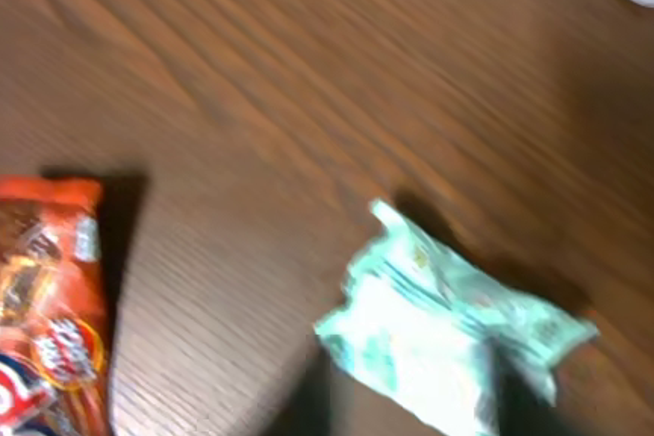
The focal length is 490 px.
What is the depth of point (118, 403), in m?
0.225
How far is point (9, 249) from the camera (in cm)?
20.3
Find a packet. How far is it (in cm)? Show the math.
Location: (418, 326)
Opposite edges: (403, 407), (481, 273)
Size in pixels = √((481 − 403)² + (407 − 273)²) = 155 px
Physical size ≈ 6.9 cm
Distance = focal length × physical size / size in pixels = 490 × 6.9 / 155 = 21.8 cm
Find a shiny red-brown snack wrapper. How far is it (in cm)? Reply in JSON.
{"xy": [44, 318], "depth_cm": 20.3}
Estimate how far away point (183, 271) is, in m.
0.236
